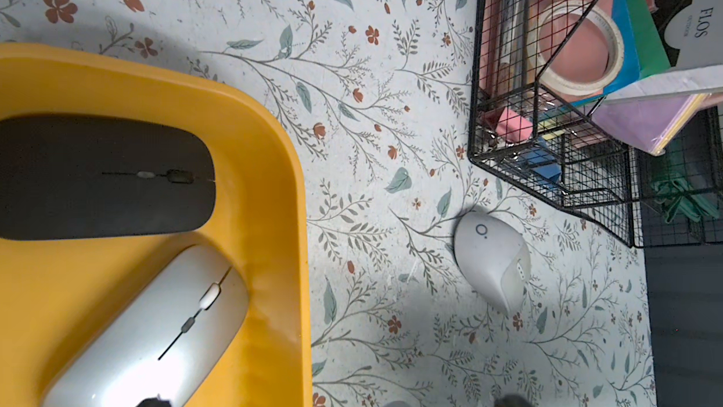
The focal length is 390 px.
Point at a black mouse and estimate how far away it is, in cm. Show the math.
Pixel: (69, 176)
Edges: (89, 116), (94, 237)
Span in pixels = √((94 - 89)² + (237 - 116)²) = 121 px
Physical span ≈ 5.6 cm
Distance = focal length × physical span / span in pixels = 390 × 5.6 / 121 = 18.0 cm
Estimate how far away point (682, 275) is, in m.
0.653
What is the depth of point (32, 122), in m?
0.182
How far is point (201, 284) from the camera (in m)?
0.211
